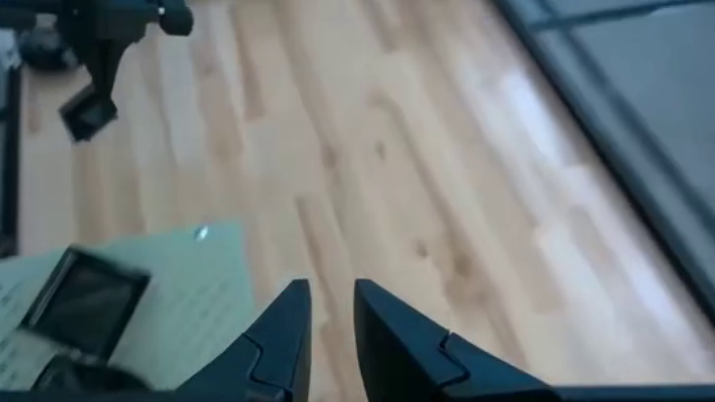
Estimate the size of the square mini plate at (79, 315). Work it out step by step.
Actual size ~ 6.1 cm
Edges: (63, 344), (106, 259)
Size in pixels = sqrt((106 - 63)**2 + (344 - 259)**2) = 95 px
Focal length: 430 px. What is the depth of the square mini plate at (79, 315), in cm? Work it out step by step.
Distance = focal length * actual size / size in pixels = 430 * 6.1 / 95 = 27.6 cm
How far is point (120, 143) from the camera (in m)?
0.547
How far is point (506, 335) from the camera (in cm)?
45.7
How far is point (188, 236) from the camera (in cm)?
33.0
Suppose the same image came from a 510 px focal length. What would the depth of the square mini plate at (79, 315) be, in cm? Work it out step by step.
Distance = focal length * actual size / size in pixels = 510 * 6.1 / 95 = 32.7 cm
